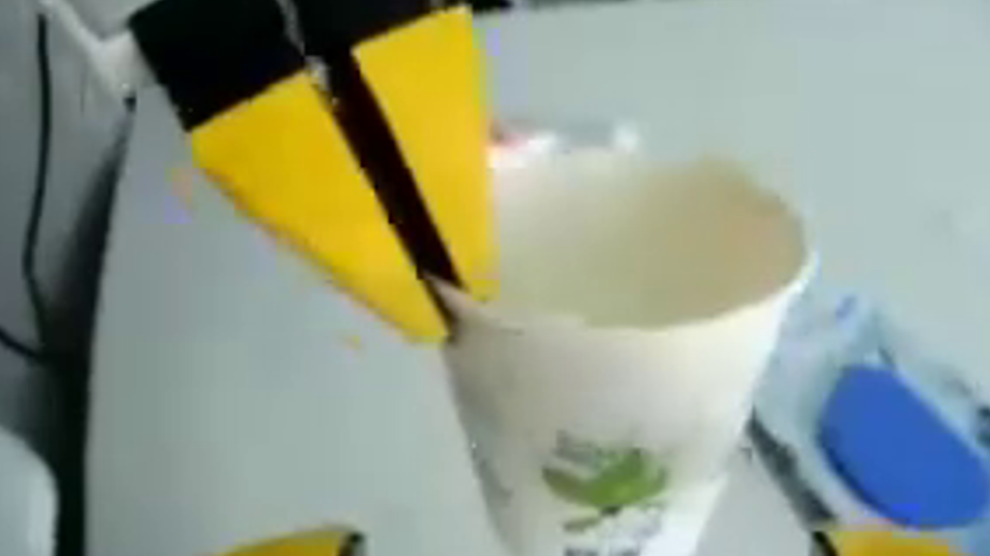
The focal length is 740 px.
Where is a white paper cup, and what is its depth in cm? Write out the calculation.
Location: (648, 278)
Opposite edges: (516, 554), (673, 165)
Size in the image = √((673 - 516)² + (554 - 165)²) = 419 px
True size ≈ 8.9 cm
Distance = focal length · true size / size in the image = 740 · 8.9 / 419 = 15.7 cm
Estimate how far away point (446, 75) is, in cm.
11.0
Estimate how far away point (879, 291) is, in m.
0.441
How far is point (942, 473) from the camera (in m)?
0.316
